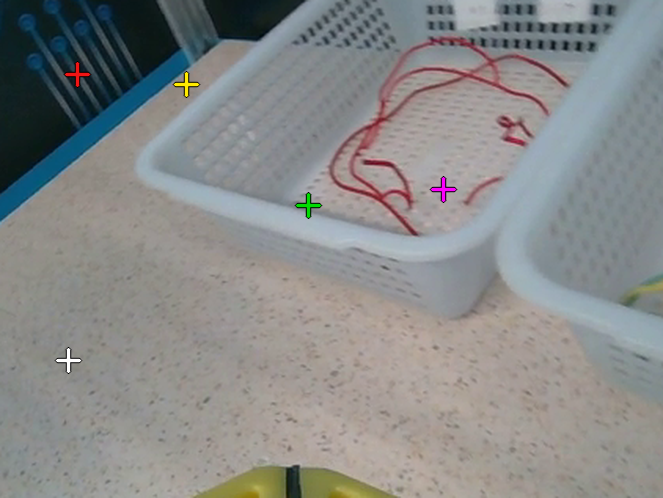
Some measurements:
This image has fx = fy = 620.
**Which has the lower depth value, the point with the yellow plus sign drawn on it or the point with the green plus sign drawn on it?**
the point with the green plus sign drawn on it

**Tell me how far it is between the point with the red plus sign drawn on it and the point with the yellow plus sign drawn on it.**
~0.137 metres

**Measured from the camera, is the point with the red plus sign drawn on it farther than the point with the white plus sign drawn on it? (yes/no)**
yes

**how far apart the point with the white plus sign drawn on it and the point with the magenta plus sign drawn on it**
~0.310 metres

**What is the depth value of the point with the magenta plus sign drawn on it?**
~0.459 metres

